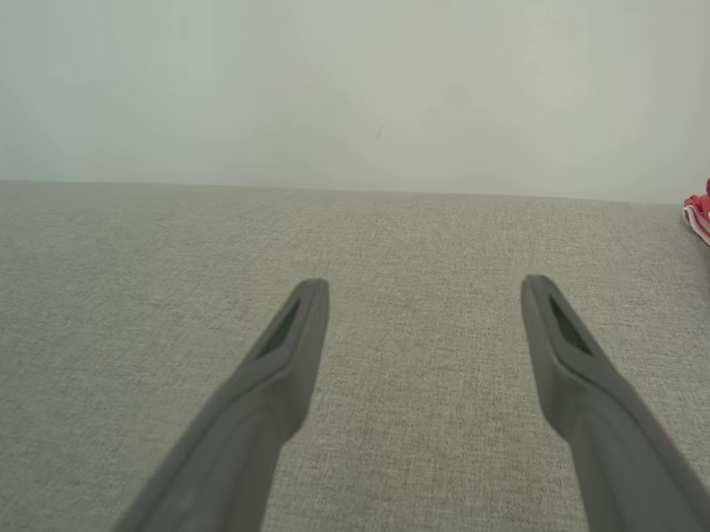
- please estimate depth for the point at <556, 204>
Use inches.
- Close to 13.3 inches.
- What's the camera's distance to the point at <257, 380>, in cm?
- Around 8.4 centimeters.
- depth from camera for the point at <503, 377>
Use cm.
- 19.0 centimeters.
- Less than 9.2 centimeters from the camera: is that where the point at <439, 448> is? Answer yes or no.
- no
